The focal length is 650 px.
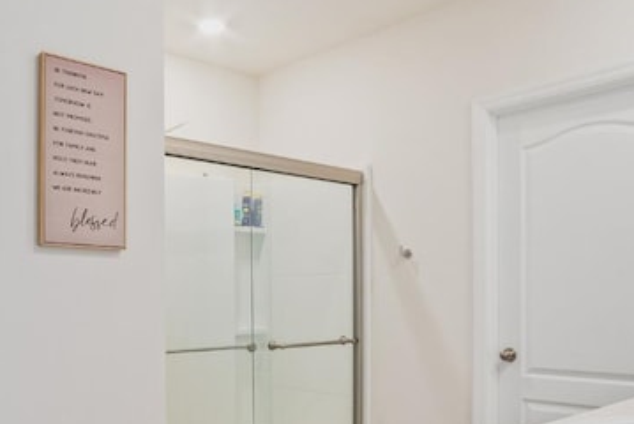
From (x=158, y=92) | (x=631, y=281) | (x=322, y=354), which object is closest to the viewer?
(x=158, y=92)

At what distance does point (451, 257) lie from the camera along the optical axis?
3.18 m

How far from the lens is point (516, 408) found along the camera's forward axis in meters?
2.94

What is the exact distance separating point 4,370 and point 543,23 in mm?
2521

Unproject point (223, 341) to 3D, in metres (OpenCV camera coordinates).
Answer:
(-0.43, 0.60, 2.91)

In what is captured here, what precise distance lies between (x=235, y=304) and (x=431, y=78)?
1450mm

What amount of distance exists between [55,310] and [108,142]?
0.57 meters

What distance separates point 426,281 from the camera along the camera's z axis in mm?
3259

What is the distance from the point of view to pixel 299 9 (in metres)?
3.28

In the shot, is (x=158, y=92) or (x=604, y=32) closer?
(x=158, y=92)

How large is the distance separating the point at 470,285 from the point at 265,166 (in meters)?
1.09

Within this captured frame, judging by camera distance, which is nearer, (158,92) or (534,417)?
(158,92)

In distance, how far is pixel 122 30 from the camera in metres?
2.19

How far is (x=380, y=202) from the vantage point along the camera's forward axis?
11.5 feet

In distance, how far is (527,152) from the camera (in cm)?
303

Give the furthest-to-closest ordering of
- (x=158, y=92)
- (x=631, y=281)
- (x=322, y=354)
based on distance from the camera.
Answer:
1. (x=322, y=354)
2. (x=631, y=281)
3. (x=158, y=92)

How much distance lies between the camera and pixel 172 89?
12.3 ft

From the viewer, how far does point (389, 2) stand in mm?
3267

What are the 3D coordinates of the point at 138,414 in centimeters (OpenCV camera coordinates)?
(-61, 69, 211)

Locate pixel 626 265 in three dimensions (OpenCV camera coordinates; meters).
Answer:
(1.17, 0.22, 2.71)

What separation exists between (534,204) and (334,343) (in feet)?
3.84

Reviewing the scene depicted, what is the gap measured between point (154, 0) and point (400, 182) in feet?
5.26

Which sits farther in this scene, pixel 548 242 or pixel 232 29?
pixel 232 29
